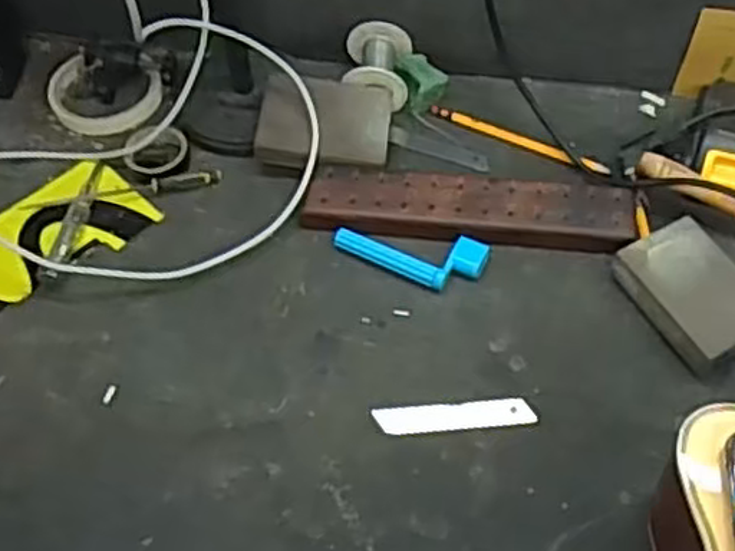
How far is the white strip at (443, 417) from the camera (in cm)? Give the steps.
Edges: (376, 424), (534, 410)
Real size ≈ 10.6 cm
Apparent size = √((534 - 376)² + (424 - 410)²) = 159 px
Focal length ≈ 940 px
Depth = focal length · real size / apparent size = 940 · 10.6 / 159 = 62.7 cm
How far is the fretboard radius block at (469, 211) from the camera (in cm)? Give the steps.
Edges: (308, 195), (635, 220)
Real size ≈ 25.0 cm
Apparent size = √((635 - 308)² + (220 - 195)²) = 328 px
Depth = focal length · real size / apparent size = 940 · 25.0 / 328 = 71.6 cm
